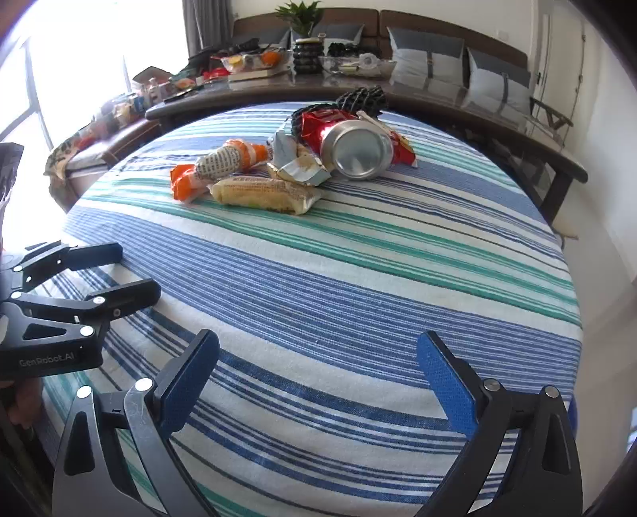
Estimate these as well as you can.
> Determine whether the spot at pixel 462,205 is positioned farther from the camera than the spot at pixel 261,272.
yes
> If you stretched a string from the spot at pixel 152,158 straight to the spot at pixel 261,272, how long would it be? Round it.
Approximately 13 inches.
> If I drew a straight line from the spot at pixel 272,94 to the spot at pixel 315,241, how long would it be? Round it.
That's roughly 19 inches.
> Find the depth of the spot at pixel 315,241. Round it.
7 inches, roughly.
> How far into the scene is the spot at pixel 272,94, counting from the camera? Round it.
Close to 18 inches.
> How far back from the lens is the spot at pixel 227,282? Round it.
Close to 6 inches.
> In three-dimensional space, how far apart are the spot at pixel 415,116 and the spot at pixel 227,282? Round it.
It's about 19 inches.
